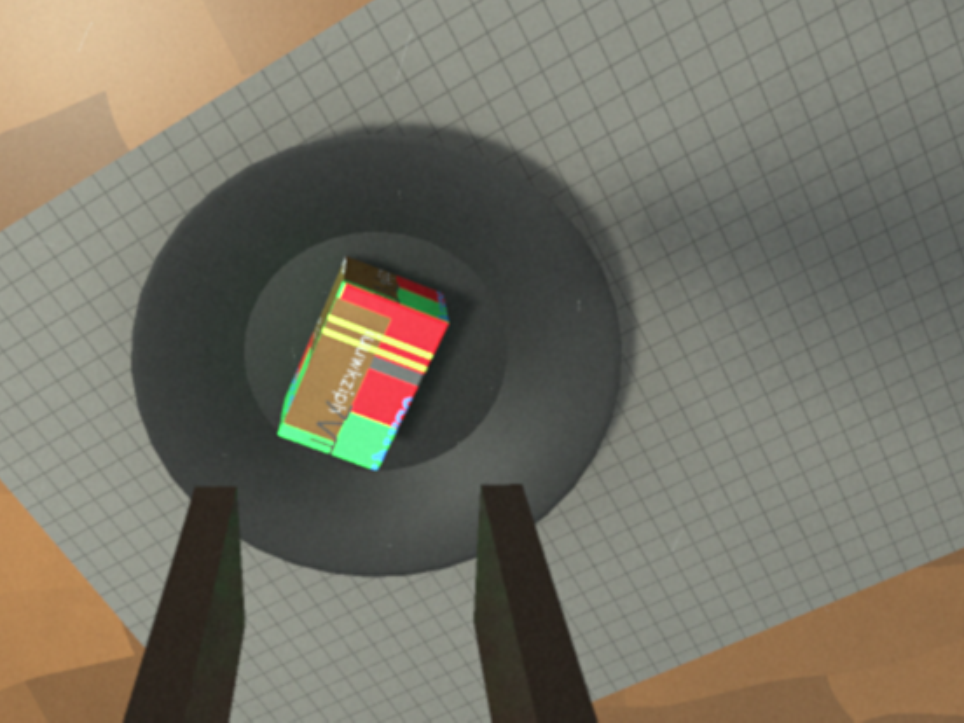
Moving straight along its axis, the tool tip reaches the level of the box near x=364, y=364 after 16.5 cm.
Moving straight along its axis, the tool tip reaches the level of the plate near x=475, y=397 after 19.3 cm.
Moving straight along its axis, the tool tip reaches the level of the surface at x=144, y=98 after 19.9 cm.
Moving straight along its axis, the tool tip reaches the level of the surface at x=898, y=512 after 19.4 cm.
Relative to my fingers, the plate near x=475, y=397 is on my right.
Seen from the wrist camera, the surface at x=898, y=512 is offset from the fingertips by 21.4 cm to the right.
